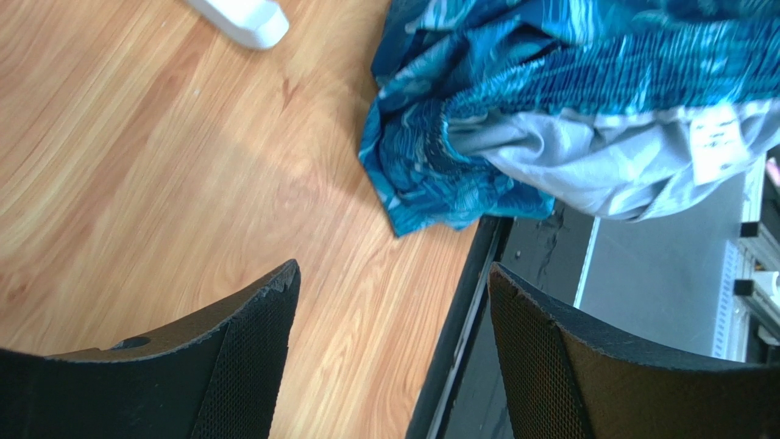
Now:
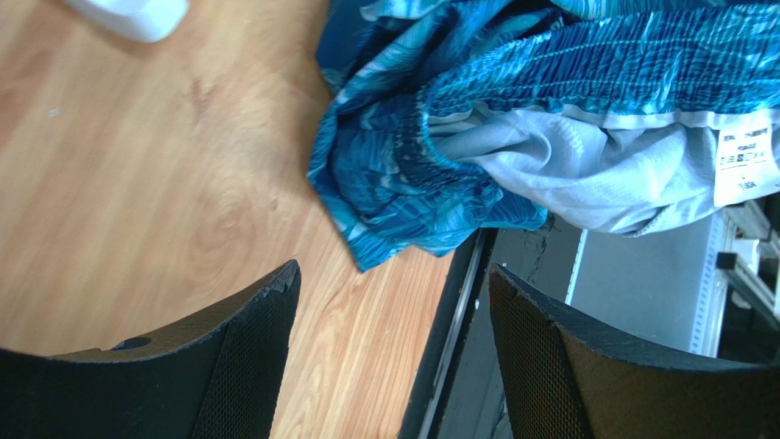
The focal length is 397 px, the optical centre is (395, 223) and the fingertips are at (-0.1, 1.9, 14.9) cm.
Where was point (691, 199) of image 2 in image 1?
[676, 182]
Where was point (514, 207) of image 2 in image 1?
[524, 197]
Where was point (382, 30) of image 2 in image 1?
[419, 42]
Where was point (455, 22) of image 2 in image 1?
[468, 46]
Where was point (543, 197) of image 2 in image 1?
[539, 182]
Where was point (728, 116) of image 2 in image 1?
[695, 110]
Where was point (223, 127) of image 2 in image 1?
[302, 113]
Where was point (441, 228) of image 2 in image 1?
[460, 207]
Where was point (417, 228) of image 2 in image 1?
[441, 205]
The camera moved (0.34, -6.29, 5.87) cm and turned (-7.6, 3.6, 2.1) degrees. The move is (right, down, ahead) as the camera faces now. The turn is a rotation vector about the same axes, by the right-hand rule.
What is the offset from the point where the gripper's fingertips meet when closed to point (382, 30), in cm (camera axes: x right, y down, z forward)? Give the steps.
In image 1: (419, 42)
Lens distortion: small
Corrected for the turn = (419, 42) rotated by (7.6, -3.6, -2.1) degrees = (387, -26)
Disparity in y = -26 - 30 = -56 px
Pixels from centre = -26 - 223 = -249 px
Depth = (focal length * move down - pixels from centre * move ahead) / disparity = (397 * (-6.29) - (-249) * 5.87) / (-56) = (-2497.13 - (-1461.63)) / (-56) = -1035.5 / (-56) = 18.5 cm
Right of the camera = (x - centre x) * depth / focal length = (382 - 395) * 18.5 / 397 = -0.6 cm
Down from the camera = (y - centre y) * depth / focal length = (30 - 223) * 18.5 / 397 = -9.0 cm
From the fingertips = (right, down, depth) - fingertips = (-0.6, -9.0, 18.5) - (-0.1, 1.9, 14.9) = (-0.5, -10.9, 3.6) cm
Between the fingers? no
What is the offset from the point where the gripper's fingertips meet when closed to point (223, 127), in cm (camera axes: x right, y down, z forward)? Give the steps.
In image 1: (302, 113)
Lens distortion: small
Corrected for the turn = (302, 113) rotated by (7.6, -3.6, -2.1) degrees = (265, 55)
Disparity in y = 55 - 127 = -72 px
Pixels from centre = 55 - 223 = -168 px
Depth = (focal length * move down - pixels from centre * move ahead) / disparity = (397 * (-6.29) - (-168) * 5.87) / (-72) = (-2497.13 - (-986.16)) / (-72) = -1510.97 / (-72) = 21.0 cm
Right of the camera = (x - centre x) * depth / focal length = (223 - 395) * 21.0 / 397 = -9.1 cm
Down from the camera = (y - centre y) * depth / focal length = (127 - 223) * 21.0 / 397 = -5.1 cm
From the fingertips = (right, down, depth) - fingertips = (-9.1, -5.1, 21.0) - (-0.1, 1.9, 14.9) = (-9.0, -7.0, 6.1) cm
Between the fingers? no
